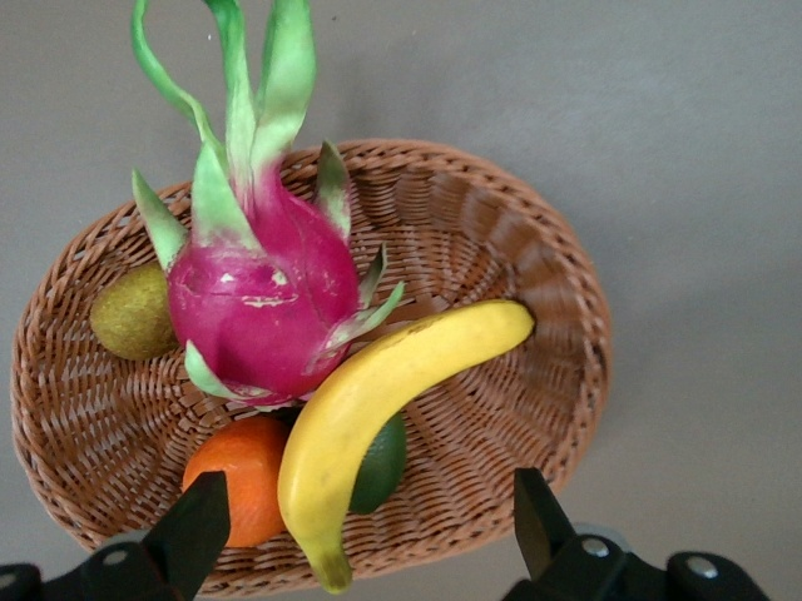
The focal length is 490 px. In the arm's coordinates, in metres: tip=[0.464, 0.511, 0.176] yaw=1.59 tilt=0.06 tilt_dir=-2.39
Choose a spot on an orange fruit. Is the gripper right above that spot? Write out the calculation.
Orange fruit: pixel (246, 450)
Where the gripper would land: (386, 410)
Offset right in the image ≈ -0.080 m
Offset up in the image ≈ -0.028 m
Image right, in the arm's axes = (cos(yaw), sin(yaw)) = (cos(1.59), sin(1.59)) = (-0.019, 1.000)
Image up, in the arm's axes = (-sin(yaw), cos(yaw)) = (-1.000, -0.019)
Move = offset right · image right + offset up · image up = -0.080 · (-0.019, 1.000) + (-0.028) · (-1.000, -0.019) = (0.030, -0.079) m
Target = tip + move = (0.464, 0.511) + (0.030, -0.079) = (0.494, 0.432) m
Distance to move = √(0.030² + (-0.079)²) = 0.085 m
Lined up (within 0.02 m)? 0.085 ≥ 0.02, so no
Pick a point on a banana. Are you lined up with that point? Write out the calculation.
Banana: pixel (371, 387)
Where the gripper would land: (386, 410)
Offset right in the image ≈ -0.007 m
Offset up in the image ≈ 0.012 m
Image right, in the arm's axes = (cos(yaw), sin(yaw)) = (cos(1.59), sin(1.59)) = (-0.019, 1.000)
Image up, in the arm's axes = (-sin(yaw), cos(yaw)) = (-1.000, -0.019)
Move = offset right · image right + offset up · image up = -0.007 · (-0.019, 1.000) + 0.012 · (-1.000, -0.019) = (-0.012, -0.007) m
Target = tip + move = (0.464, 0.511) + (-0.012, -0.007) = (0.452, 0.504) m
Distance to move = √((-0.012)² + (-0.007)²) = 0.014 m
Lined up (within 0.02 m)? 0.014 < 0.02, so yes
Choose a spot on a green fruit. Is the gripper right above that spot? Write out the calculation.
Green fruit: pixel (129, 313)
Where the gripper would land: (386, 410)
Offset right in the image ≈ -0.140 m
Offset up in the image ≈ 0.048 m
Image right, in the arm's axes = (cos(yaw), sin(yaw)) = (cos(1.59), sin(1.59)) = (-0.019, 1.000)
Image up, in the arm's axes = (-sin(yaw), cos(yaw)) = (-1.000, -0.019)
Move = offset right · image right + offset up · image up = -0.140 · (-0.019, 1.000) + 0.048 · (-1.000, -0.019) = (-0.045, -0.141) m
Target = tip + move = (0.464, 0.511) + (-0.045, -0.141) = (0.419, 0.370) m
Distance to move = √((-0.045)² + (-0.141)²) = 0.148 m
Lined up (within 0.02 m)? 0.148 ≥ 0.02, so no
